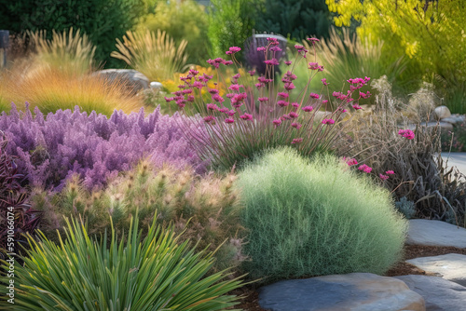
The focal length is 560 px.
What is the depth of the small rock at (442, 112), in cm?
1115.6
